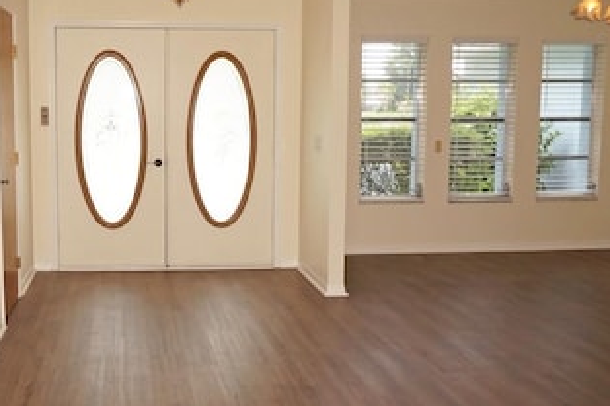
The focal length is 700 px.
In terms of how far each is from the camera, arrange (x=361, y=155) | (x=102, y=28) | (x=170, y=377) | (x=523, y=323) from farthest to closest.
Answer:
(x=361, y=155) > (x=102, y=28) > (x=523, y=323) > (x=170, y=377)

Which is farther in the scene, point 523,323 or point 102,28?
point 102,28

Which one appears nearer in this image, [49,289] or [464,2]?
[49,289]

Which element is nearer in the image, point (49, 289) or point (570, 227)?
point (49, 289)

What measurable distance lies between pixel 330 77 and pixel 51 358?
2.97m

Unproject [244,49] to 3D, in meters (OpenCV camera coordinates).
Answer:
(-0.57, -1.41, 6.42)

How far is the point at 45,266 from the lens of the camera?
6.20 metres

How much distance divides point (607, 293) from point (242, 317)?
3.02 meters

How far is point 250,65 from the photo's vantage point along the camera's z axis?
6.44 m

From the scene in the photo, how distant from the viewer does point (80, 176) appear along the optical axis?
621 centimetres

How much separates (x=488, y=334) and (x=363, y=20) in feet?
12.2

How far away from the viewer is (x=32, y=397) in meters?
3.32

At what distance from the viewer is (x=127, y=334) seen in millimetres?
4412

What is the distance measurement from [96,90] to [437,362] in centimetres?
385

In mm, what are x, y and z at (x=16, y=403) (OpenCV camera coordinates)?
(-1398, 972, 3241)

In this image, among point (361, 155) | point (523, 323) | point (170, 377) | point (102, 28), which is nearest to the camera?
point (170, 377)

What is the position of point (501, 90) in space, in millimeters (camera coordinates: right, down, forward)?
(2025, -1174, 7691)

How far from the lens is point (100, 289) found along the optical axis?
220 inches

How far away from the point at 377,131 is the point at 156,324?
3.60 metres

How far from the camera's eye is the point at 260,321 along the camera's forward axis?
485 centimetres

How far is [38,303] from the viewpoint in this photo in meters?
5.08

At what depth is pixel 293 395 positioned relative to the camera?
3.54 meters

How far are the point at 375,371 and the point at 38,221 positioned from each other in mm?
3667
